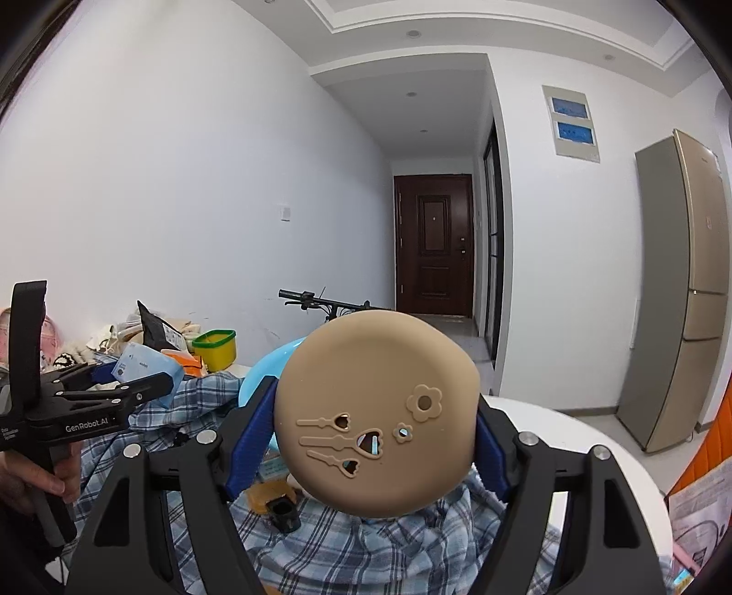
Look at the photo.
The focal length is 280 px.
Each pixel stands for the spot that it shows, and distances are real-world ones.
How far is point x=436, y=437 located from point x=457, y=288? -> 4.4 m
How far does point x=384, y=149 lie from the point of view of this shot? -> 3.6 m
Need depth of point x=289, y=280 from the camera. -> 1.6 m
